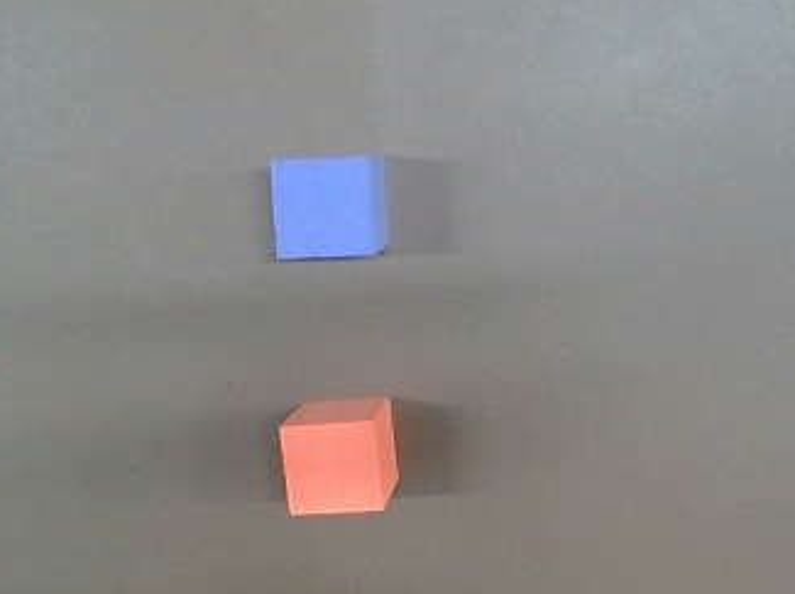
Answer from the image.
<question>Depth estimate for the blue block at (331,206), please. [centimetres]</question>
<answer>57.4 cm.</answer>
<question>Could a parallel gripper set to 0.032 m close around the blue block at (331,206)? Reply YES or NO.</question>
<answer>NO.</answer>
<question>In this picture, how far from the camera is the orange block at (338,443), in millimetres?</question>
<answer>605 mm.</answer>
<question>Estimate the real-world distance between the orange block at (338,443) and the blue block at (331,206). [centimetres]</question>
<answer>15.1 cm.</answer>
